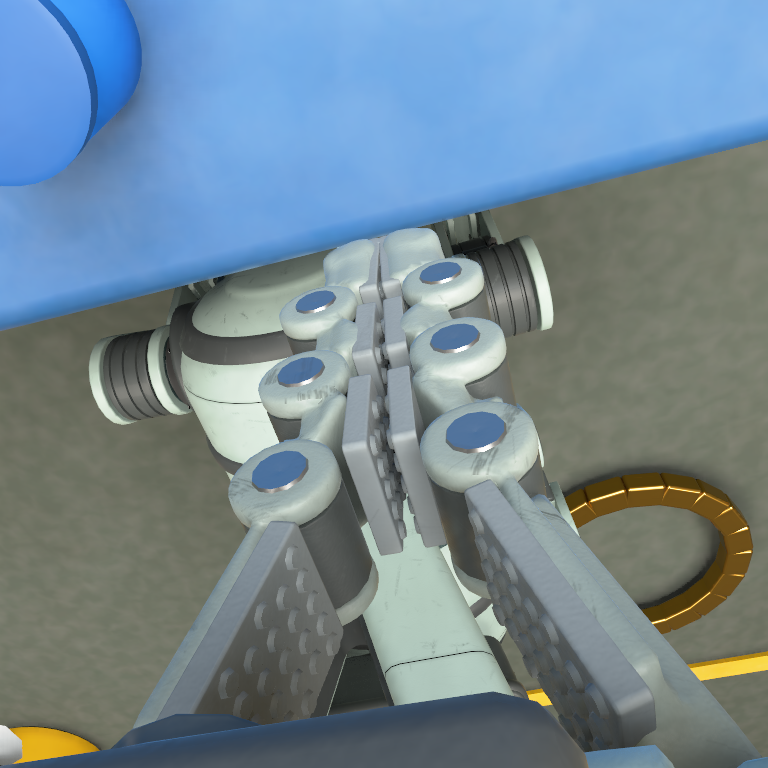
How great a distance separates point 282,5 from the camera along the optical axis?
30.3 cm

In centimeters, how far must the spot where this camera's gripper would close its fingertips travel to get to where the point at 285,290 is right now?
47.0

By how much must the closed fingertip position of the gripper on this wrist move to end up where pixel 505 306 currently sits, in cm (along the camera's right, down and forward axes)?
(10.8, -5.6, 50.7)

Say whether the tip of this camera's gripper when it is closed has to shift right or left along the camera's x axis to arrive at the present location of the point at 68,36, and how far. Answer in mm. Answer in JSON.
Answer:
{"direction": "left", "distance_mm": 106}

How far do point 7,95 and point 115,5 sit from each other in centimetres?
6.9

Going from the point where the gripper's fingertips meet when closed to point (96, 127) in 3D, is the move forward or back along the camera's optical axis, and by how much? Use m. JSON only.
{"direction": "forward", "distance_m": 0.125}

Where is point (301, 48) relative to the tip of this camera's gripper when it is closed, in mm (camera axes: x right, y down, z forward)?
(-37, -130, 163)

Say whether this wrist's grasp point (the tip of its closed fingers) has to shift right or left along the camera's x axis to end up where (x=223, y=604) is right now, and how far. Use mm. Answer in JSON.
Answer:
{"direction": "left", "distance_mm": 19}

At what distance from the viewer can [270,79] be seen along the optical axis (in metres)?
0.32

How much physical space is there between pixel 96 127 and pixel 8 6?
0.05 meters

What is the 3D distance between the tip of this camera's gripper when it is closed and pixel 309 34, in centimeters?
21.2

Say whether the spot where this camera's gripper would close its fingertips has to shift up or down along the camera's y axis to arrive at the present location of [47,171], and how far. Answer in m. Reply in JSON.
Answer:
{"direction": "up", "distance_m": 0.064}

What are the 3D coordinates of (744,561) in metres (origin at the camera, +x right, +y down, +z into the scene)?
(0.833, 0.410, 1.677)

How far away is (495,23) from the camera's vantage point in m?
0.31

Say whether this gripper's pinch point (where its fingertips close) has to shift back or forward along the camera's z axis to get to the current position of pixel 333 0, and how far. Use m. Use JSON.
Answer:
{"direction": "forward", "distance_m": 0.153}

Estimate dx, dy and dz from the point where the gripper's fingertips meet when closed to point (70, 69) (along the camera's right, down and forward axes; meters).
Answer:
(-0.107, -0.092, 0.095)

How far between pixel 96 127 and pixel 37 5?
0.05 metres

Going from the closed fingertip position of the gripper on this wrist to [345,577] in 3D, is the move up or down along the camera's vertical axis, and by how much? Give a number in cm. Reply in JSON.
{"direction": "down", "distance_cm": 4.0}

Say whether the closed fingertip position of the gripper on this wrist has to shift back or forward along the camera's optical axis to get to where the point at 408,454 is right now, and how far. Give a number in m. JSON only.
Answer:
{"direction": "back", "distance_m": 0.050}

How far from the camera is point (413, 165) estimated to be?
13.49 inches
